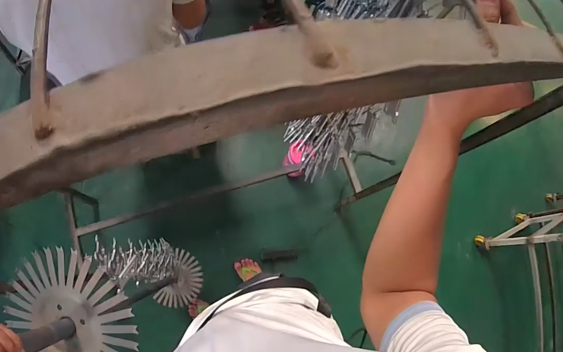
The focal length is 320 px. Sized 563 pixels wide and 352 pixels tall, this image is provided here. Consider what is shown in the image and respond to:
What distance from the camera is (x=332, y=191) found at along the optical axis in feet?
5.38

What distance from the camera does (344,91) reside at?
118 mm

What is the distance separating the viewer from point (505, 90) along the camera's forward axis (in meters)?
0.21

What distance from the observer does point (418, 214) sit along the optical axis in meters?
0.30

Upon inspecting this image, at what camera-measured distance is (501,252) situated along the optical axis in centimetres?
168.5

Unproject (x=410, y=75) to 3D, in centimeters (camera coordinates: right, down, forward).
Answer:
(5.4, -4.2, 12.2)

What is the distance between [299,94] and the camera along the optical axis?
11.0cm

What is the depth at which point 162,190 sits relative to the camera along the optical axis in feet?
4.95

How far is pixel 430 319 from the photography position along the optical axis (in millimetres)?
268

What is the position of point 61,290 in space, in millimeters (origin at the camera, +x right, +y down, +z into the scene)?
(-279, 143, 319)

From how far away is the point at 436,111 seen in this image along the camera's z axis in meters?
0.26
